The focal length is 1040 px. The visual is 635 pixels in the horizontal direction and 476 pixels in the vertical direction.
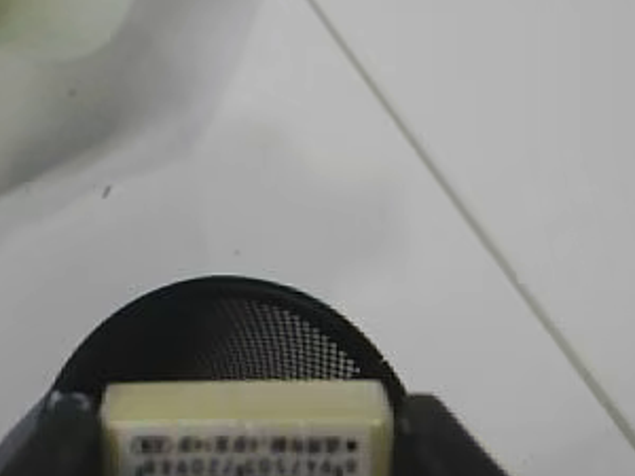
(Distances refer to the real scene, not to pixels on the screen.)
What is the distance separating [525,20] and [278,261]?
15.3 centimetres

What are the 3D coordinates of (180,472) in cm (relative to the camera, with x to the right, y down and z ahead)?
(-1.5, 2.6, 11.3)

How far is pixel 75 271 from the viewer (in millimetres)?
309

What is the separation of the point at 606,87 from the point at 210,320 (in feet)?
0.84

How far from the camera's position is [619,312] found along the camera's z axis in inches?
15.12

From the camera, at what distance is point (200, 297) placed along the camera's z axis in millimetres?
212

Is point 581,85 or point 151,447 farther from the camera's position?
point 581,85

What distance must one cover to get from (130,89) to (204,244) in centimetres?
5.7

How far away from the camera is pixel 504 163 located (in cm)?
38.6

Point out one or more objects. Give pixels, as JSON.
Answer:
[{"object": "black mesh pen holder", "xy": [229, 312]}]

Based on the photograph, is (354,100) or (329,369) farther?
(354,100)

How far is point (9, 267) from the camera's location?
30.2 cm

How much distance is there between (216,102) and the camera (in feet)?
1.14

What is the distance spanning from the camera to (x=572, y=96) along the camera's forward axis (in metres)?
0.41

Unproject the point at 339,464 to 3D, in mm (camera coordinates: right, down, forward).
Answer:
(2, 25, 114)

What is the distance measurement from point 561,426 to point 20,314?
0.603 ft

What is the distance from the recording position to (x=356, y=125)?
0.37 m

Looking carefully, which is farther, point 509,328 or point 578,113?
point 578,113
